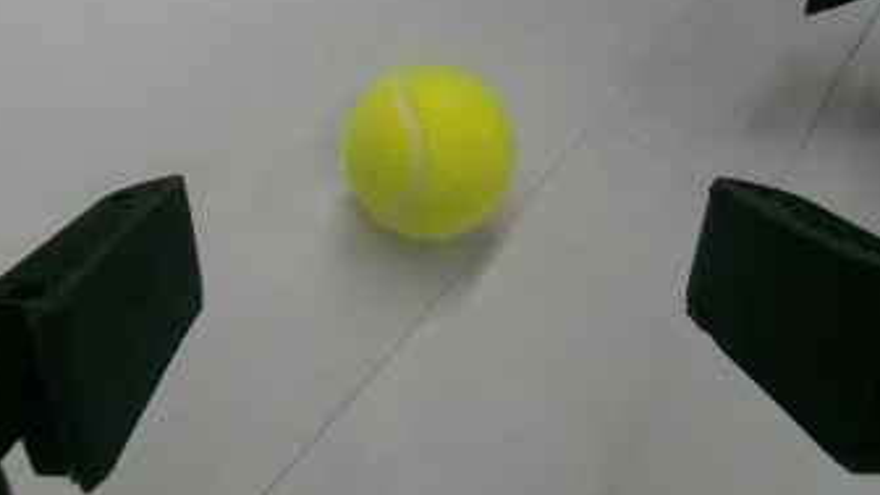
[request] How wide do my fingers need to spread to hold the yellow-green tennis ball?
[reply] Roughly 6.2 centimeters
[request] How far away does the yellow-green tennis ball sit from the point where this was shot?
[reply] Roughly 19.2 centimeters
